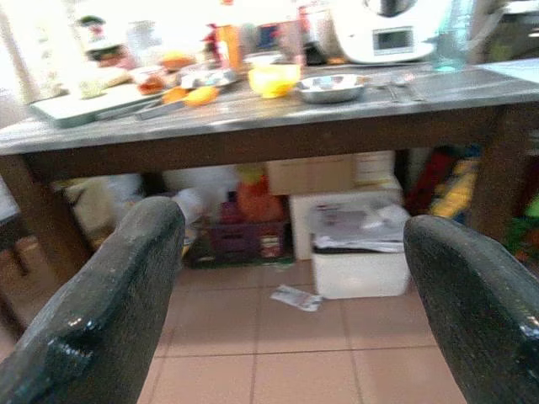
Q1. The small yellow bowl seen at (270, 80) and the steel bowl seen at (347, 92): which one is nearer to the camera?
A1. the steel bowl

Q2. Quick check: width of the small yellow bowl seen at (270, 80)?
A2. 10.9 centimetres

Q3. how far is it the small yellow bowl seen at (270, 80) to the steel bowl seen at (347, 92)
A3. 18.2 centimetres

